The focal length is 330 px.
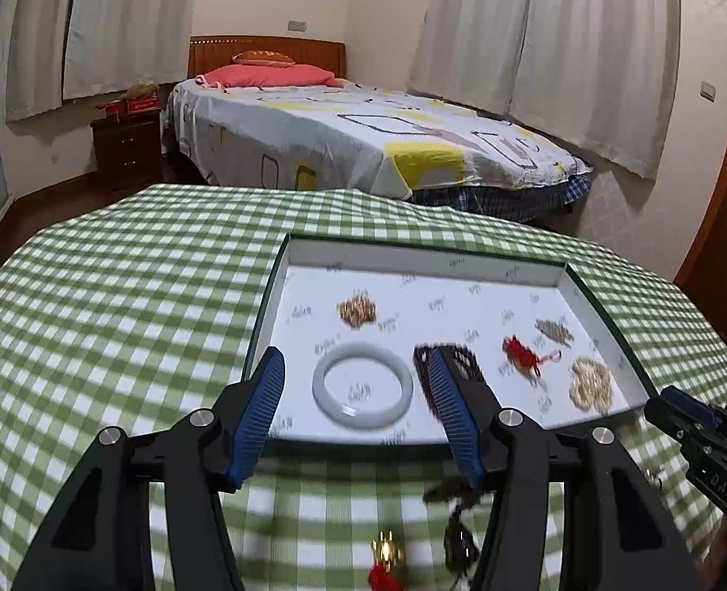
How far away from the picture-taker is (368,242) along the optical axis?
1.049 feet

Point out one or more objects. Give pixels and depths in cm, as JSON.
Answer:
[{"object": "shallow white tray", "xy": [427, 260], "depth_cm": 33.2}, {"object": "checked tablecloth", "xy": [91, 302], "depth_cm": 23.5}]

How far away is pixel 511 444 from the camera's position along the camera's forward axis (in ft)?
0.227

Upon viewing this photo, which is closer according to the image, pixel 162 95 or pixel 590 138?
pixel 590 138

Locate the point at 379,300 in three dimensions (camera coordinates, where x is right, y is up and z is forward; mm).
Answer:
(15, -4, 301)

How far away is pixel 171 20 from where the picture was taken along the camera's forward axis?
125.2 centimetres

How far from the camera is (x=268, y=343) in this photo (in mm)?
239

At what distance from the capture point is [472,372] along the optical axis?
231 millimetres

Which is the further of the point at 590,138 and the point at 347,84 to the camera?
the point at 347,84

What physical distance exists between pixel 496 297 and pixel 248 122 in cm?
88.1

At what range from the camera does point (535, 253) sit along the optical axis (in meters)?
0.413

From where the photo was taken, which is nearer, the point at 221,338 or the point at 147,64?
the point at 221,338

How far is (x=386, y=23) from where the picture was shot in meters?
1.884

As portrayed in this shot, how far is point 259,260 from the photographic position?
1.076 feet

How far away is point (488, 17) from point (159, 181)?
7.329 ft

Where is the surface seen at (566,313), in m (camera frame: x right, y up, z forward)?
(0.229, -0.024, 0.321)

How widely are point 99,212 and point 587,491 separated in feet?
1.987

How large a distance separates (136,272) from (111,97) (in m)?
2.121
